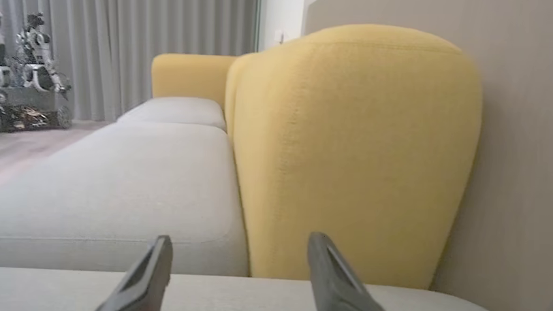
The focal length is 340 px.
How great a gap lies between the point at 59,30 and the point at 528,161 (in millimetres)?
3913

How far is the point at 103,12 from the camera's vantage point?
3.33 m

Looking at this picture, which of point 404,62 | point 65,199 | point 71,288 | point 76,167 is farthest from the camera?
point 76,167

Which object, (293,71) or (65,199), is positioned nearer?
(293,71)

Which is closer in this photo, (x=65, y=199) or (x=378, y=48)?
(x=378, y=48)

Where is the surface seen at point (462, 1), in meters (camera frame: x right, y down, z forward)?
(0.308, -0.252, 0.646)

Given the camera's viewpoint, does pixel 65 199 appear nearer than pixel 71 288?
No

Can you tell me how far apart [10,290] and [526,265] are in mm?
624

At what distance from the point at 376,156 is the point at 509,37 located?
0.26 meters

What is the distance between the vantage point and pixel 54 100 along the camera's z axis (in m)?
2.94

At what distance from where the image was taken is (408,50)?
0.49 m

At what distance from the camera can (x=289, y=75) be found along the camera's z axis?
1.662ft

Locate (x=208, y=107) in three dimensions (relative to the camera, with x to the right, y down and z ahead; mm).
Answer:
(-443, -307, 2214)

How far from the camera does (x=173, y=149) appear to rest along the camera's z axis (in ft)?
3.31

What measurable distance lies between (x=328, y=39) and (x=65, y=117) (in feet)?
10.56

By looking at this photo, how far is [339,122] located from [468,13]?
33.1 cm

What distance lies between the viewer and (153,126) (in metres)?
1.32

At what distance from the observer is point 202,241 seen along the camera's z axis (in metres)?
0.56

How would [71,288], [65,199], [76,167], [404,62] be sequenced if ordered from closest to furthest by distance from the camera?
1. [71,288]
2. [404,62]
3. [65,199]
4. [76,167]

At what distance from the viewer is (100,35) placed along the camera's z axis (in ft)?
11.03

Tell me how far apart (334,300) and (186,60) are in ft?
9.48

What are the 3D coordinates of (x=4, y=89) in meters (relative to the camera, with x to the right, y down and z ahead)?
(-2.316, -0.588, 2.719)

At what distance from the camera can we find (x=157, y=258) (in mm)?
90
